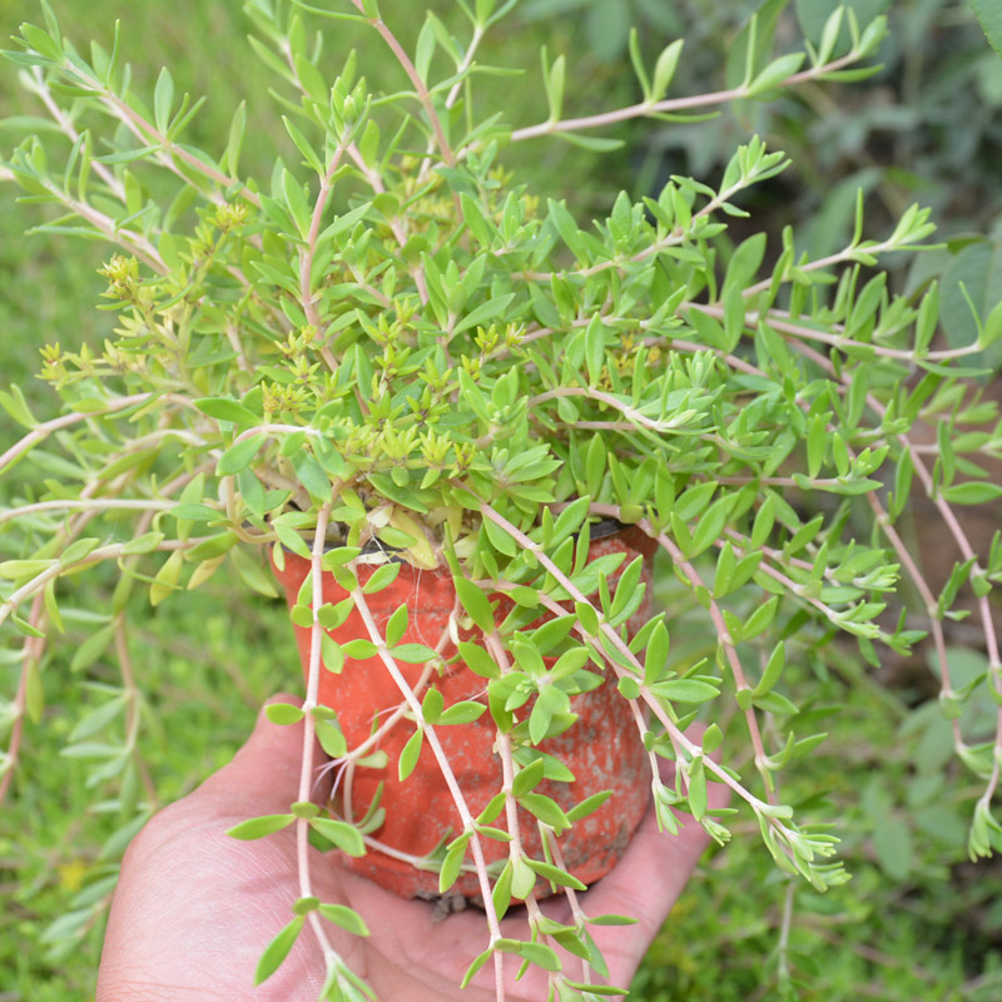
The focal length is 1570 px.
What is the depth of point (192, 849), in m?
0.469
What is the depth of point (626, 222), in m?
0.436
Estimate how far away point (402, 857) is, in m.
0.475
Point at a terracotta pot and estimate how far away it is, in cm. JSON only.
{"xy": [474, 740], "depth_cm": 45.5}
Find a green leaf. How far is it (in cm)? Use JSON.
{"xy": [278, 950], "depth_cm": 37.4}
